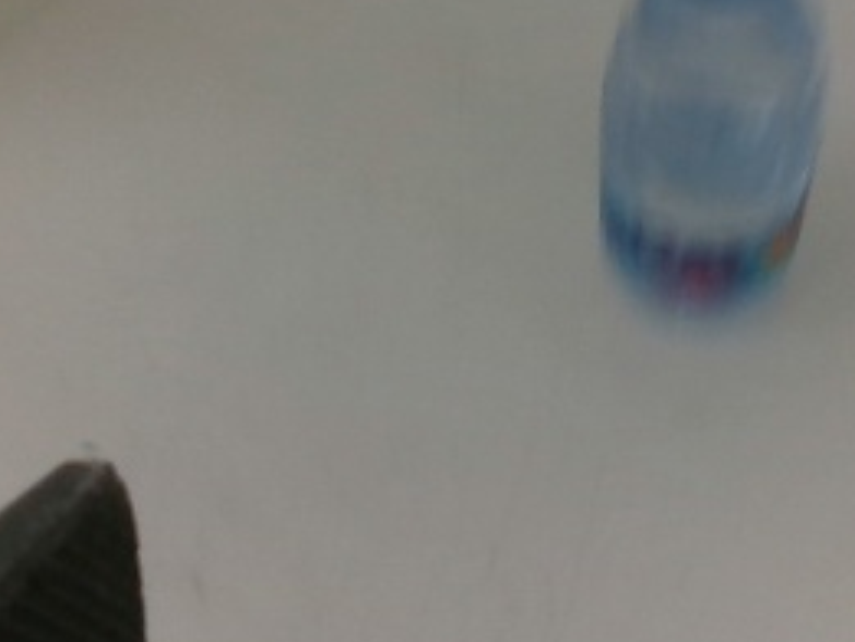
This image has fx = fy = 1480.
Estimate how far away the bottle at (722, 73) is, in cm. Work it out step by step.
True size ≈ 6.1 cm
Edges: (604, 73), (823, 73)
Apparent size = 823 − 604 = 219 px
Depth = focal length × true size ÷ apparent size = 1480 × 6.1 ÷ 219 = 41.2 cm
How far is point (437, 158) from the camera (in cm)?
53.0
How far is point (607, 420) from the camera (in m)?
0.477
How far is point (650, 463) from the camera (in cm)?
47.6
